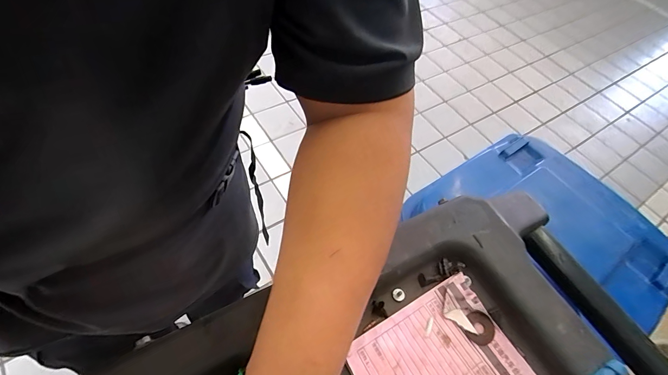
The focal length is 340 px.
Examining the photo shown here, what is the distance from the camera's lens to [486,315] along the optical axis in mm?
328

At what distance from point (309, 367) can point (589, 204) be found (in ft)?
2.375

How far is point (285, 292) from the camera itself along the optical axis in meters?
0.230

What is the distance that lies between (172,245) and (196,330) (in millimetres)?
125

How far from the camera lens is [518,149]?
0.820 m

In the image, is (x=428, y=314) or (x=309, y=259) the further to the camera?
(x=428, y=314)

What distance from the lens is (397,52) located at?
0.249m

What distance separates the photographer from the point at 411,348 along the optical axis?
30.8 centimetres

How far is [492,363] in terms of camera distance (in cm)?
31.0

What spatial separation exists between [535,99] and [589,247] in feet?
5.236

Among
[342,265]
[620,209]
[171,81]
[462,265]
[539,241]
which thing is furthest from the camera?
[620,209]

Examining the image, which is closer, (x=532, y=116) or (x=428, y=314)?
(x=428, y=314)

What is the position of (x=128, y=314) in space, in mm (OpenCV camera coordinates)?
(-233, 144, 385)

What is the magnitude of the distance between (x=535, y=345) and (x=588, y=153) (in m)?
2.220

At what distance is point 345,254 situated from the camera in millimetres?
234

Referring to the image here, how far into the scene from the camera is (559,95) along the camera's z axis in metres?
2.010

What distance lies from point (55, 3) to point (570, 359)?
43.7cm

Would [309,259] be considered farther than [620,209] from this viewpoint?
No

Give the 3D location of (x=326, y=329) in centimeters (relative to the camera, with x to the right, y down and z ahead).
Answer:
(-0.5, 9.2, 21.9)

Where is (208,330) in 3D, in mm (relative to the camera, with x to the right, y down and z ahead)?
(-102, 116, 276)

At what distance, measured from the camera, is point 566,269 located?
1.266ft

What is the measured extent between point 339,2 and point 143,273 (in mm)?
325

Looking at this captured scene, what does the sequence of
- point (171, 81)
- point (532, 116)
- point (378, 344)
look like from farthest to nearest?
1. point (532, 116)
2. point (378, 344)
3. point (171, 81)
